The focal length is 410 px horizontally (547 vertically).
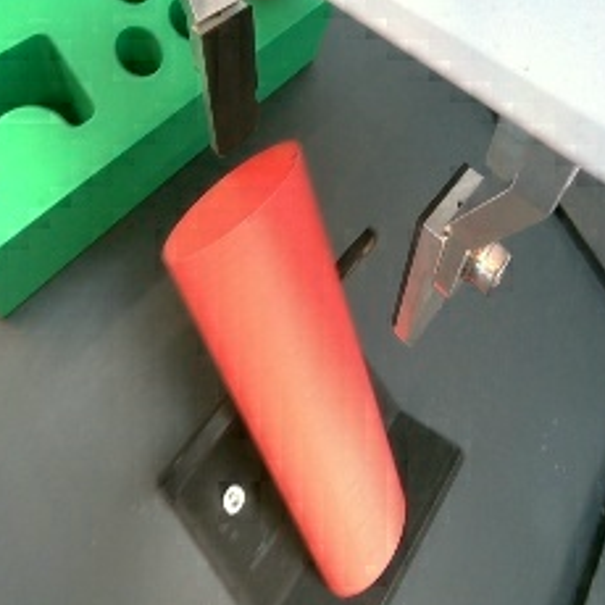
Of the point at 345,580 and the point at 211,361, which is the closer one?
the point at 345,580

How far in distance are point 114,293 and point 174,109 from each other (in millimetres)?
79

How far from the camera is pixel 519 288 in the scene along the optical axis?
313mm

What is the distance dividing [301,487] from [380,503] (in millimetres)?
42

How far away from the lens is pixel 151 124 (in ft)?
0.618

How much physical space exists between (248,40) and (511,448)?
25.6cm

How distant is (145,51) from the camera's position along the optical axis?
0.679 ft

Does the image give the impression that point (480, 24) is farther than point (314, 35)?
No

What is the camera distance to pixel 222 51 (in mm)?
135

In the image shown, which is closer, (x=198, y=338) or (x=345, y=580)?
(x=345, y=580)

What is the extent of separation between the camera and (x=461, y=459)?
0.223 metres

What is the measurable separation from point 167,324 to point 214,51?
12.2cm

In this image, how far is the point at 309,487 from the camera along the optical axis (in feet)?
0.535

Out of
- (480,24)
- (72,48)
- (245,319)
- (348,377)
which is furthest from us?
(72,48)

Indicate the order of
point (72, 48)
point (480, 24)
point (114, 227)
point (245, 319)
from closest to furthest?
point (480, 24), point (245, 319), point (72, 48), point (114, 227)

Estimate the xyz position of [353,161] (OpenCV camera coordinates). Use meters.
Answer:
(0.036, -0.074, 0.285)

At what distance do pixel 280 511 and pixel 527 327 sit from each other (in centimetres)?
21.3

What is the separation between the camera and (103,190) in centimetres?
19.0

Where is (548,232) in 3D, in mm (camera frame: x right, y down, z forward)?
(201, -43, 336)

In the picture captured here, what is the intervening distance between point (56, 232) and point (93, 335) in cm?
4.5

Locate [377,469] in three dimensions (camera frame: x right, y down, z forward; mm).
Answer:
(32, 54, 178)

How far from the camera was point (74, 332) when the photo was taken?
0.205 meters

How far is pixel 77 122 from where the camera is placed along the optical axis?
0.214 metres
